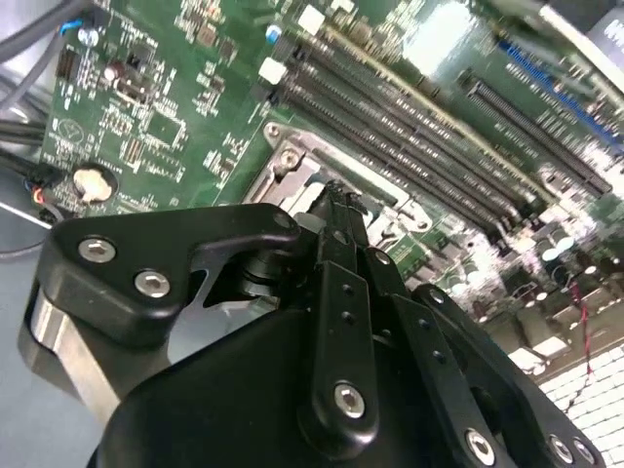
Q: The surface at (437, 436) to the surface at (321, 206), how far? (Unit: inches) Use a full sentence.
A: The distance from the surface at (437, 436) to the surface at (321, 206) is 4.0 in.
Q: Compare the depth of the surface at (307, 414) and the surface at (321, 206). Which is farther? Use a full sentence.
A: Between the surface at (321, 206) and the surface at (307, 414), the one that lies farther from the camera is the surface at (321, 206).
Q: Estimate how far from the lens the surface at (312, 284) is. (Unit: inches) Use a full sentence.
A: The distance from the camera to the surface at (312, 284) is 3.8 in.
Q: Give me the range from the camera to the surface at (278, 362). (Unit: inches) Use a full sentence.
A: In this image, the depth of the surface at (278, 362) is roughly 2.8 in.
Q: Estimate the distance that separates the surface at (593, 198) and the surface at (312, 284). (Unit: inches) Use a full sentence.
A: From the surface at (593, 198) to the surface at (312, 284) it is 6.9 in.
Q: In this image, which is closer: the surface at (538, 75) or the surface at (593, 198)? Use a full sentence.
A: Comparing how far the surface at (538, 75) and the surface at (593, 198) are from the camera, the nearer is the surface at (538, 75).
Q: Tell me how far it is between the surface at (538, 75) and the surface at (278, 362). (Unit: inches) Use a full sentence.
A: The direct distance between the surface at (538, 75) and the surface at (278, 362) works out to 6.4 in.
